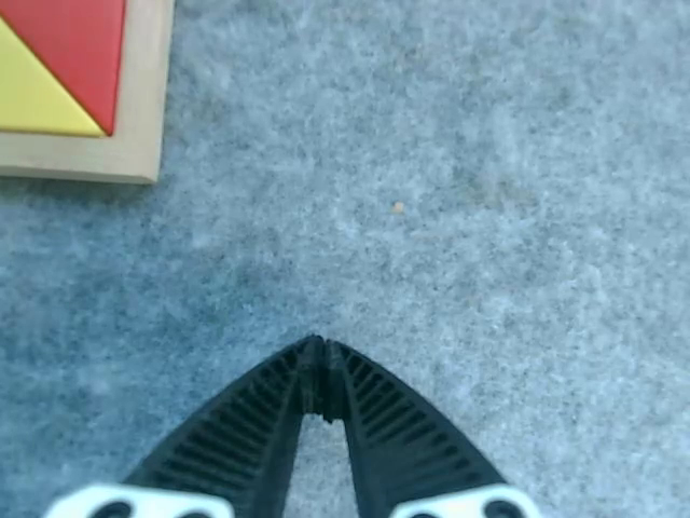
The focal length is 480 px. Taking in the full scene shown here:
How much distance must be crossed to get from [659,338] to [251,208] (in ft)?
0.40

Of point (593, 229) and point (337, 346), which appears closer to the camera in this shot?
point (337, 346)

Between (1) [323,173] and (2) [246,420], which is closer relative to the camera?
(2) [246,420]

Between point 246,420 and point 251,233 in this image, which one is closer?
point 246,420

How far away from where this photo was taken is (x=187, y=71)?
5.38 inches

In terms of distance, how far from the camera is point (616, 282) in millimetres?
142

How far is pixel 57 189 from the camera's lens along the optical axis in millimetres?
130

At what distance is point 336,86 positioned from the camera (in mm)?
140

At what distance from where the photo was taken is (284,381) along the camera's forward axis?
0.11 m

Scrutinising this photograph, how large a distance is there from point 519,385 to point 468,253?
4.0 cm

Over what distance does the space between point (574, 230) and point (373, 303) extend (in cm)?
6.3

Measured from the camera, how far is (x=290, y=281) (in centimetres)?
13.3

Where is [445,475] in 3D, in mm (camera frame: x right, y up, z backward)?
(15, -37, -83)

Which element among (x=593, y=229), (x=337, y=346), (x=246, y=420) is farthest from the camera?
(x=593, y=229)

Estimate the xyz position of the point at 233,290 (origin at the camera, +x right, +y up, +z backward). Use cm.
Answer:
(-3.4, -0.8, -13.1)

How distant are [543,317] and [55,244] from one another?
0.440 ft

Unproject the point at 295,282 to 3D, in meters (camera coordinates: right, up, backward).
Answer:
(-0.017, -0.006, -0.133)

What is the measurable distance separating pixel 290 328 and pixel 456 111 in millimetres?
79

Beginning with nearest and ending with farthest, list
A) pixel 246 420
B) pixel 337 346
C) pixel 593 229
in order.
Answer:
pixel 246 420
pixel 337 346
pixel 593 229

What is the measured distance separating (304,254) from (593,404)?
0.300 feet

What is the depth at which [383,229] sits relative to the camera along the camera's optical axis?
13.7 centimetres

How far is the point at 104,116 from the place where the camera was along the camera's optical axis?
122 millimetres

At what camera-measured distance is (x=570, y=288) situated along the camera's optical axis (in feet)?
0.46
